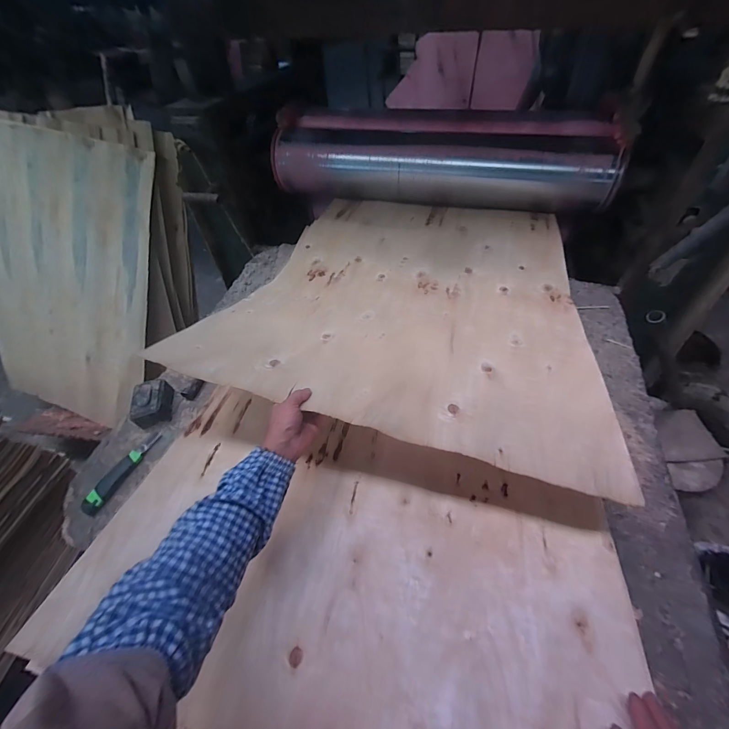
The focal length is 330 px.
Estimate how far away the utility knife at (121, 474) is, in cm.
74.2
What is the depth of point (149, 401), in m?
0.802
